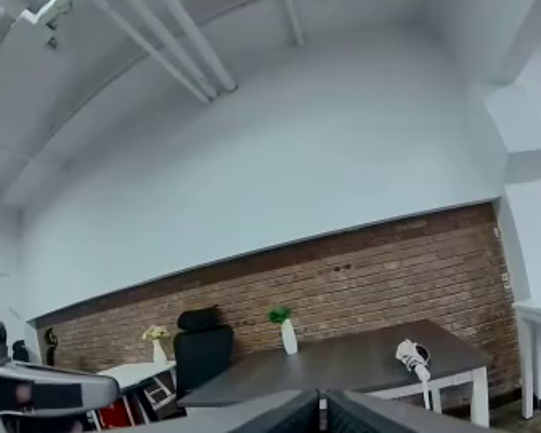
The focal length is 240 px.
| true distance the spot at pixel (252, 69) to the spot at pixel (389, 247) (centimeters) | 188.4 |
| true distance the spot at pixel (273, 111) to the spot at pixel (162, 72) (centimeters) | 142.8 |
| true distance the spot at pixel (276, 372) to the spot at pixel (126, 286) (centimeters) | 167.3 |
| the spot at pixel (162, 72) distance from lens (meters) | 2.409 |
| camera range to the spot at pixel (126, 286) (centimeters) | 201.2 |
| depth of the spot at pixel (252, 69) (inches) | 82.8 |
